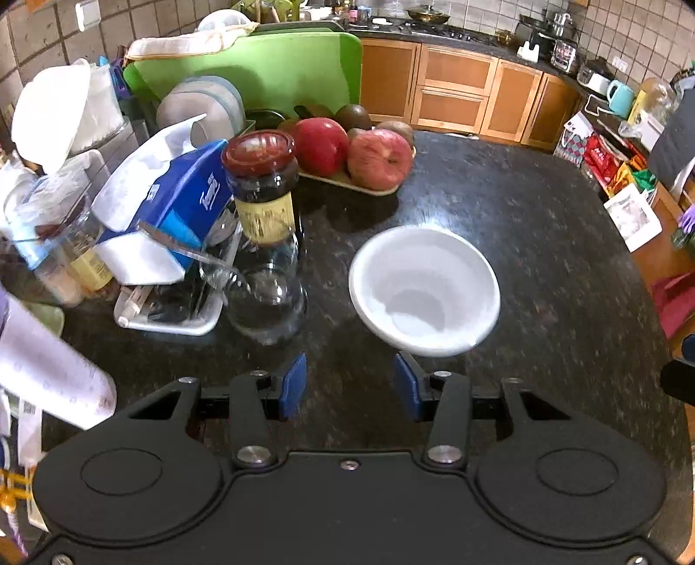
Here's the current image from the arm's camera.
The camera sees the spot at pixel <227, 300> at a depth of 10.6 inches.
Comparing the spot at pixel <236, 93> and the spot at pixel <87, 175>, the smaller distance from the camera belongs to the spot at pixel <87, 175>.
The camera is separated from the spot at pixel <535, 364> by 11.0 inches.
